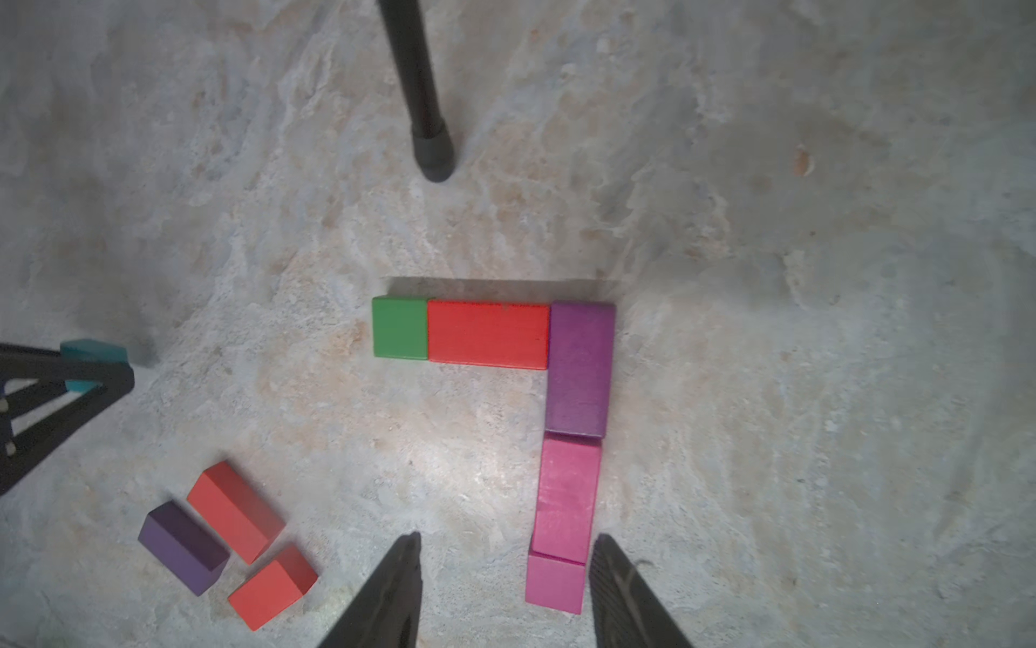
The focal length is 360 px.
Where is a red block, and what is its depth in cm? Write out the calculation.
Pixel: (476, 333)
Endpoints: (428, 332), (549, 337)
Size in pixels = sqrt((549 - 428)**2 + (337 - 332)**2) = 121 px
Actual size ~ 6.1 cm
Distance = focal length * actual size / size in pixels = 360 * 6.1 / 121 = 18.1 cm
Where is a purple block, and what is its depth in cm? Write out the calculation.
Pixel: (174, 538)
Endpoints: (149, 513), (217, 578)
Size in pixels = sqrt((217 - 149)**2 + (578 - 513)**2) = 94 px
Actual size ~ 6.6 cm
Distance = focal length * actual size / size in pixels = 360 * 6.6 / 94 = 25.3 cm
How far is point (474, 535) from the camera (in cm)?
21.8
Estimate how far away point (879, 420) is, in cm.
16.0
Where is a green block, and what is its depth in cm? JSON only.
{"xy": [401, 314], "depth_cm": 18.7}
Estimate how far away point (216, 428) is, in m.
0.252
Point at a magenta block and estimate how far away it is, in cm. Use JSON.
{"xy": [556, 576], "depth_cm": 19.3}
